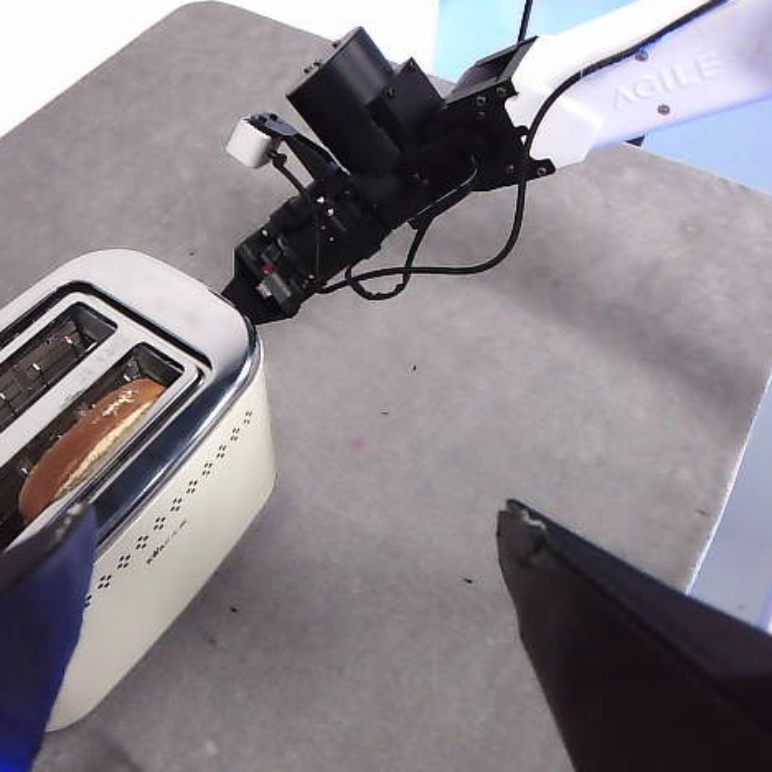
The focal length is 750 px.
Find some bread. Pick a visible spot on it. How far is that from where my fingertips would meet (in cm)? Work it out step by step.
Where the fingertips would meet: at (297, 528), depth ~ 13.3 cm
Bread: at (71, 459), depth ~ 39.1 cm
Forward = object depth - fingertip depth = 39.1 - 13.3 = 25.8 cm
Right of the fingertips ~ -11.8 cm
Down from the fingertips ~ 1.6 cm
Distance = sqrt(forward**2 + right**2 + down**2) = sqrt(25.8**2 + (-11.8)**2 + 1.6**2) = 28.4 cm
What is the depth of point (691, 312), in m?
0.66
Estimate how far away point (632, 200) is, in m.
0.74
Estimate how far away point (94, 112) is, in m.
0.85
